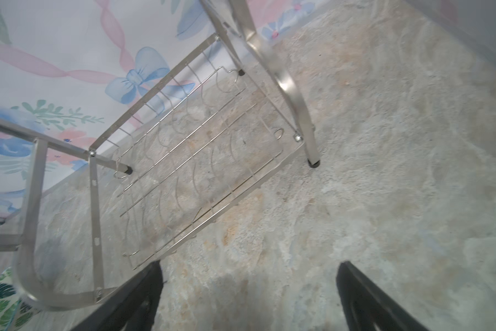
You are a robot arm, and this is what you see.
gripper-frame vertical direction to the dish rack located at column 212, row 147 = down
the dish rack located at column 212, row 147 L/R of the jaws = left
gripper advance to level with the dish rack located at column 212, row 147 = 256 mm
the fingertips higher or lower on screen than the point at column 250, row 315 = higher
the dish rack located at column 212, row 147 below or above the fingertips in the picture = above
